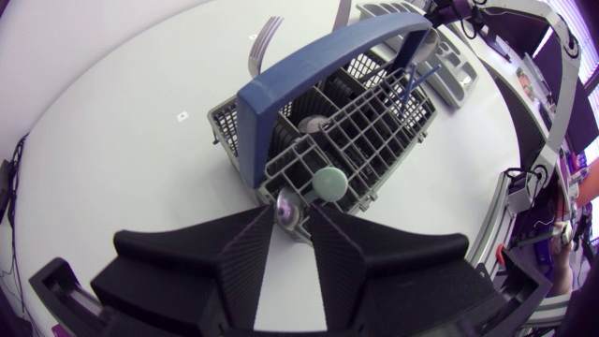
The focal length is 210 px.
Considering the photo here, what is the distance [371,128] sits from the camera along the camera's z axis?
0.595ft

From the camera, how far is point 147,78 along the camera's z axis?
1.119 ft

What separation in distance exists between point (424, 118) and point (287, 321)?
298mm

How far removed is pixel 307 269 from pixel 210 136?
231 millimetres

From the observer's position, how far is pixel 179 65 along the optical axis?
358 mm

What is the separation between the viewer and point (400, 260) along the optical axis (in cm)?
3.6

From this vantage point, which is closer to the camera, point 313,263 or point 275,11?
point 313,263

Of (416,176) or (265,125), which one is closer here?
(265,125)

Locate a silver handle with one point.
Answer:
(286, 202)

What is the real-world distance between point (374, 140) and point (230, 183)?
0.190 metres

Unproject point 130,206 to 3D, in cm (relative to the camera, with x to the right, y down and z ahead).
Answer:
(-23.9, 8.0, 24.3)

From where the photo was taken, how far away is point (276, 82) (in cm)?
8.5

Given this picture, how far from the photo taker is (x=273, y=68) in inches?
3.42

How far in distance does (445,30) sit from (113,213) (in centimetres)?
116.6

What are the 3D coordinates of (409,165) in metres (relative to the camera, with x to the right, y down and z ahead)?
(0.197, 0.021, 0.313)

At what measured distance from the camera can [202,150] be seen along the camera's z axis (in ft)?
0.956

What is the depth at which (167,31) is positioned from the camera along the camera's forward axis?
40.9cm

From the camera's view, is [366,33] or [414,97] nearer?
[366,33]
